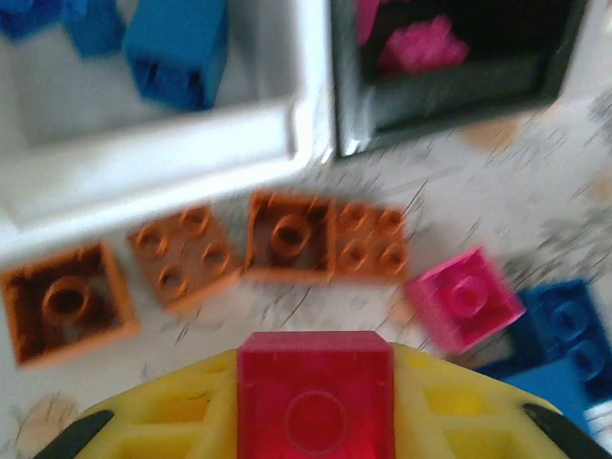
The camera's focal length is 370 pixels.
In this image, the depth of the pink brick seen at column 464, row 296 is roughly 14.8 cm.
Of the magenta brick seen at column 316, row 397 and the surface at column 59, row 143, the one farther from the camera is the surface at column 59, row 143.
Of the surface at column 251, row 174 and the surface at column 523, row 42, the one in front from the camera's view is the surface at column 251, row 174.
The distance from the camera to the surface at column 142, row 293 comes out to 14.4 cm.
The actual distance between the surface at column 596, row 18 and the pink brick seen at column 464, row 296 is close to 13.4 cm.
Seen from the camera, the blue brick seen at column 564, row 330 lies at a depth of 15.2 cm.
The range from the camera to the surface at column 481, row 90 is 15.9 cm.
